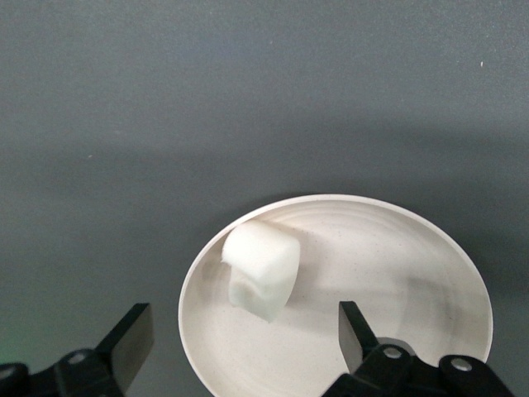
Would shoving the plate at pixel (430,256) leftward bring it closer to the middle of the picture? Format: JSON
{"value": "yes"}
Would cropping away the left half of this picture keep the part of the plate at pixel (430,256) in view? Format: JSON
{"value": "yes"}
